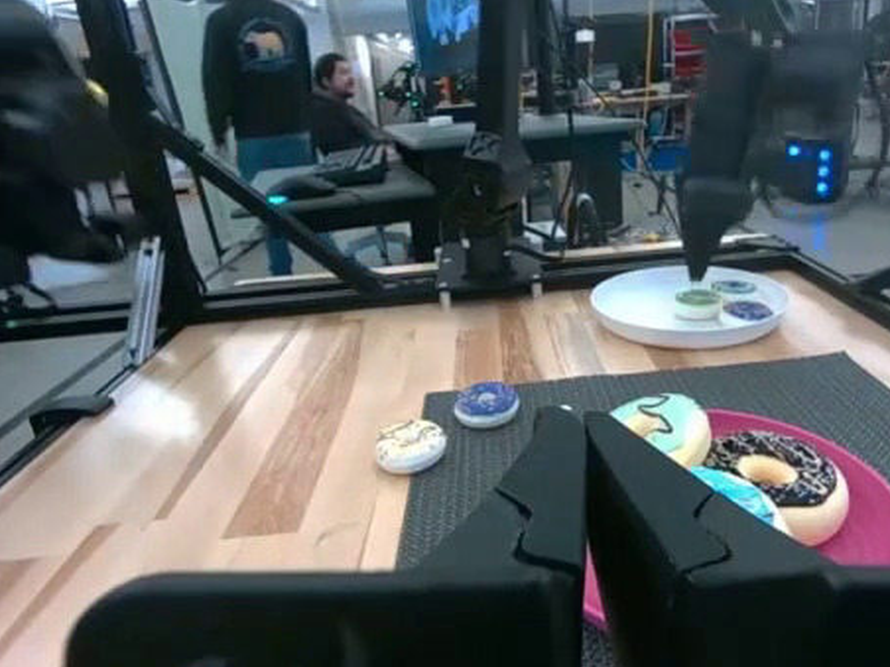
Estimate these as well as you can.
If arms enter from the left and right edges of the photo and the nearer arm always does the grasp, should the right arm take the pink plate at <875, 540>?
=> yes
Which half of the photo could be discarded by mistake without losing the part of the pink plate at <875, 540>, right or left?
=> left
